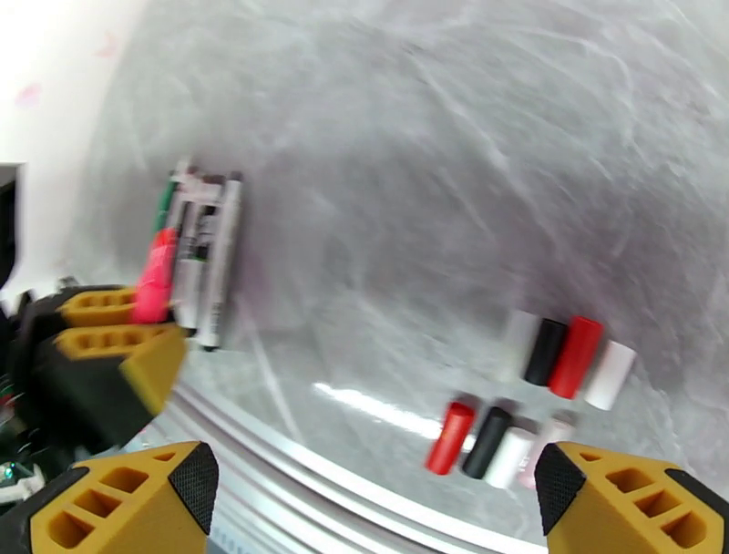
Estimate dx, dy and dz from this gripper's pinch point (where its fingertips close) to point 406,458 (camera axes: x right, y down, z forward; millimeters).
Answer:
(17, 57, 119)

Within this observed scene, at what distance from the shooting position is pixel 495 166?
193 millimetres

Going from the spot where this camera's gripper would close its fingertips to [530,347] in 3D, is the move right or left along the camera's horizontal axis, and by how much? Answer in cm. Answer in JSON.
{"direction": "right", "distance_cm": 7.3}

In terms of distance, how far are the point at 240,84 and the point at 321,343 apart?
9.31 inches

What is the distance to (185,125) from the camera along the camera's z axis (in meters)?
0.331

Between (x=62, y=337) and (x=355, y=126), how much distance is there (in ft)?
0.683

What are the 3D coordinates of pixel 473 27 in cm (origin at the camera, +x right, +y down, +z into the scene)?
(6.3, -15.9, 19.9)

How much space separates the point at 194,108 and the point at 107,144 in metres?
0.253

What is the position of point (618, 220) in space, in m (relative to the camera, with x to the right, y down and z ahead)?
(0.122, -0.029, 0.162)

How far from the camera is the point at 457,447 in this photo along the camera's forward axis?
0.601ft

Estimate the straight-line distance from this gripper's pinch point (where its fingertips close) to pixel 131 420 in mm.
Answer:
121

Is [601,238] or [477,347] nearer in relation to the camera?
[601,238]

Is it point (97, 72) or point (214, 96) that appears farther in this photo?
point (97, 72)

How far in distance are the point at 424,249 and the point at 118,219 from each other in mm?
396

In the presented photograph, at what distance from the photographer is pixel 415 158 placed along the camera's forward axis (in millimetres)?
215

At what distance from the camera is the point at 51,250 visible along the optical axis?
515 mm

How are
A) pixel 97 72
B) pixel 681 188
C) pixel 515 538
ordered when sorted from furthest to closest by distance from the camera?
pixel 97 72 → pixel 515 538 → pixel 681 188

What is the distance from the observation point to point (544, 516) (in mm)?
82

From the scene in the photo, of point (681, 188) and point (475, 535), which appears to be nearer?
point (681, 188)

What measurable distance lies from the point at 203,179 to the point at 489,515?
32.7 centimetres

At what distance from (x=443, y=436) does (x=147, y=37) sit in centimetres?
66.3

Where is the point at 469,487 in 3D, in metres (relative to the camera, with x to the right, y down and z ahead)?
(0.054, 0.119, 0.190)

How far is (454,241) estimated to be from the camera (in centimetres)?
20.3

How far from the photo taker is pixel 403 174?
0.219 m

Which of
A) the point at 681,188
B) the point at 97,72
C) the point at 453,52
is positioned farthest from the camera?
the point at 97,72

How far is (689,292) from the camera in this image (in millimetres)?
141

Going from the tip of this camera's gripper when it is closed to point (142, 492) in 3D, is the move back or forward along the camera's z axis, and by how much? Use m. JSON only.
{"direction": "back", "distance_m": 0.031}
